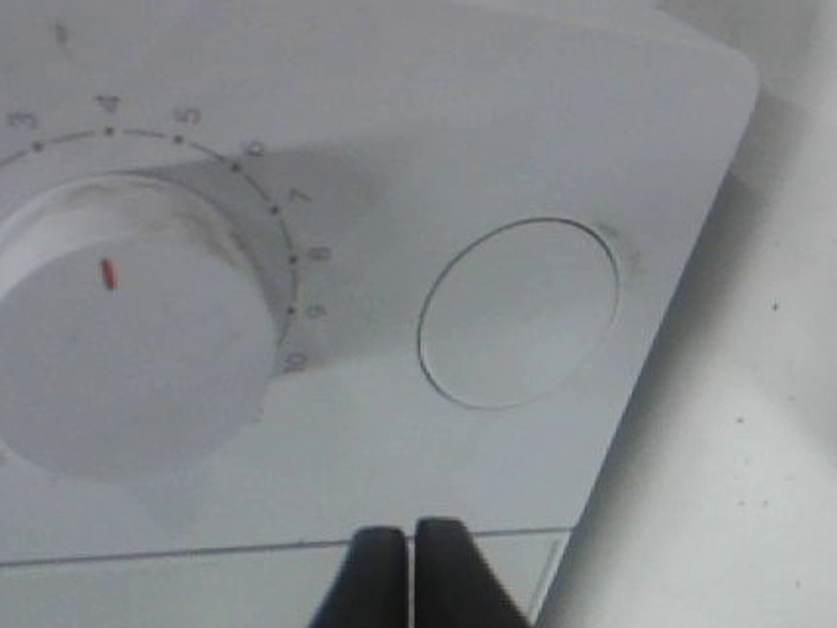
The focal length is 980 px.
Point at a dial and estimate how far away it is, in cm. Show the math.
Location: (126, 331)
Edge pixels: (125, 175), (125, 480)
Apparent span = 480 - 175 = 305 px
True span ~ 4.0 cm
Depth = focal length * true span / apparent span = 980 * 4.0 / 305 = 12.9 cm
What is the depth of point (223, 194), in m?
0.130
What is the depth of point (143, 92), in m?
0.122
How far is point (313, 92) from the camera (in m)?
0.129
